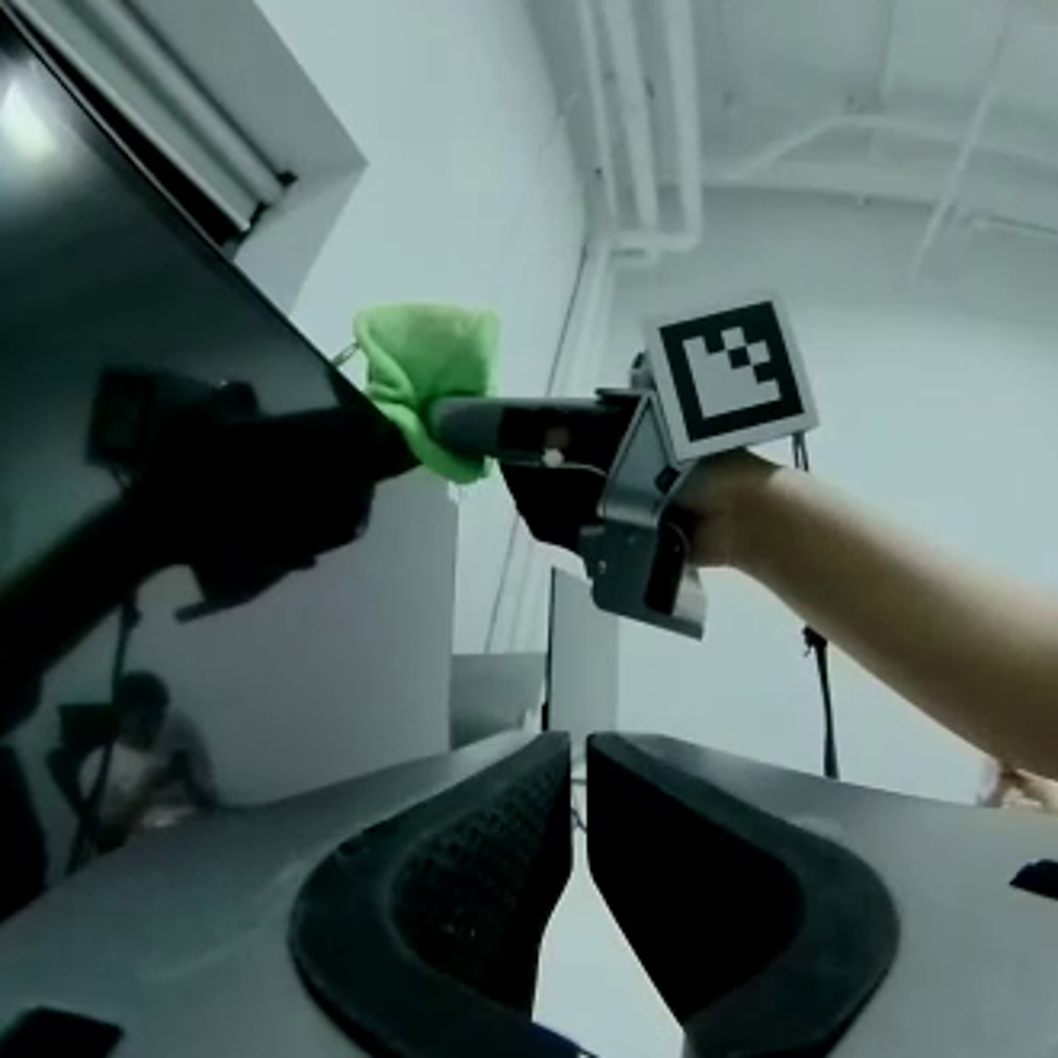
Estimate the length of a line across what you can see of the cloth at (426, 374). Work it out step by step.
Actual size: about 9.4 cm
Opposite edges: (426, 302), (426, 469)
Apparent size = 469 - 302 = 167 px
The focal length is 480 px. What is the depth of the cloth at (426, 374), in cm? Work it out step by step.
Distance = focal length * actual size / apparent size = 480 * 9.4 / 167 = 27.0 cm
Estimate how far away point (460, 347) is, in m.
0.26
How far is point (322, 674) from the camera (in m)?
0.17
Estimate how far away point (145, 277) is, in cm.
9.0
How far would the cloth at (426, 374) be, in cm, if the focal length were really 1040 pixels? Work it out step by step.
Distance = focal length * actual size / apparent size = 1040 * 9.4 / 167 = 58.5 cm
